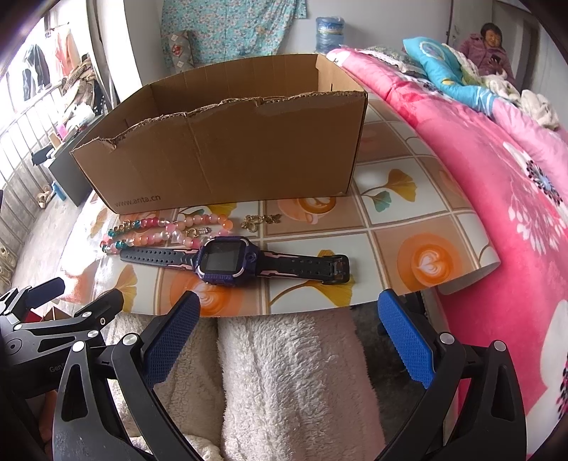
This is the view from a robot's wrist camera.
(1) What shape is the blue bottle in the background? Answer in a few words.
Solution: Roughly cylindrical
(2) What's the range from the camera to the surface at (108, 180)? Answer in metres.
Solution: ~0.160 metres
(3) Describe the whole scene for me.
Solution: A black two-fingered gripper reaches toward a small table whose patterned cover shows cups and leaves, with a watch, some beads and an open cardboard box on it. To the right is a bed with bright pink floral bedding, and fluffy pale fabric lies below the table edge. In the background there are a patterned teal cloth, a blue bottle, a drying rack with clothes and a doll-like figure.
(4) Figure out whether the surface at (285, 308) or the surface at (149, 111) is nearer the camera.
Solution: the surface at (285, 308)
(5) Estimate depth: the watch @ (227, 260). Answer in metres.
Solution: ~0.154 metres
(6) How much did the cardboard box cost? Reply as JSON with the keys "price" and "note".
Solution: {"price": null, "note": "The price can't be told from the photo."}
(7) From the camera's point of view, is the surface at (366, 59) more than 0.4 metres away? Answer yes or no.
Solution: yes
